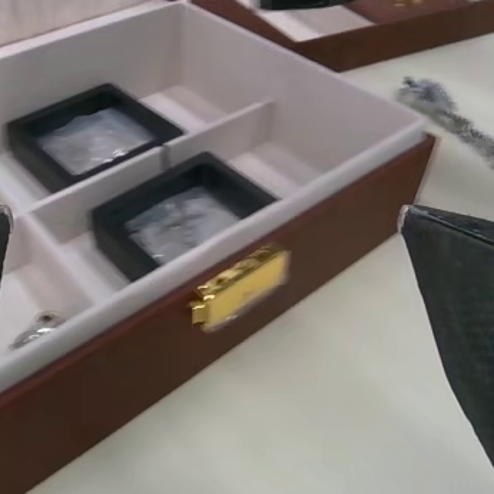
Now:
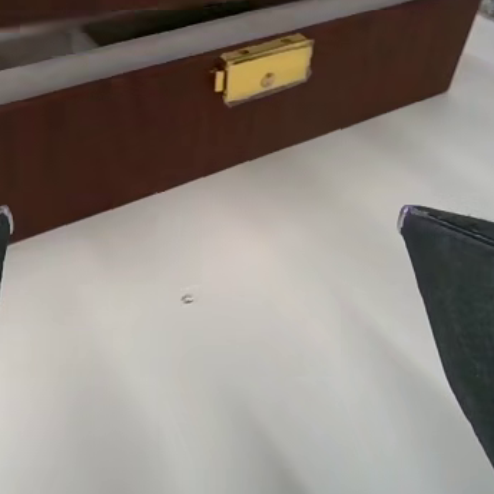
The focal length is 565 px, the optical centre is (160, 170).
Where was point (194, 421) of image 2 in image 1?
out of view
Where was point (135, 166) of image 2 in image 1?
[116, 406]
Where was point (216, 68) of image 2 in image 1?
[193, 300]
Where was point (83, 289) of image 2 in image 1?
out of view
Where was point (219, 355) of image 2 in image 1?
out of view
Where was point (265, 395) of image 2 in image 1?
out of view
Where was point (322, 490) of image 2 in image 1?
out of view
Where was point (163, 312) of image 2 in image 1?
out of view
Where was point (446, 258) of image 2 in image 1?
on the gripper
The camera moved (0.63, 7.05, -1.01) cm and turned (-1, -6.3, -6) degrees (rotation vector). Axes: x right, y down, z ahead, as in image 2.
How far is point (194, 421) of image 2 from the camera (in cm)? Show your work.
In image 1: out of view, so can't triangulate
Depth: about 13.5 cm
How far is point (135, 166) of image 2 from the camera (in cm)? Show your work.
In image 1: (116, 406)
Lens distortion: small
With the camera's turn undone = (116, 406) rotated by (1, 6.3, 6) degrees = (155, 391)
Parallax in y = 391 - 166 = 225 px
Pixels from centre = 391 - 170 = 221 px
Depth = (focal length * move down - pixels from centre * move ahead) / parallax = (565 * 7.05 - 221 * (-1.01)) / 225 = (3983.25 - (-223.21)) / 225 = 4206.46 / 225 = 18.7 cm
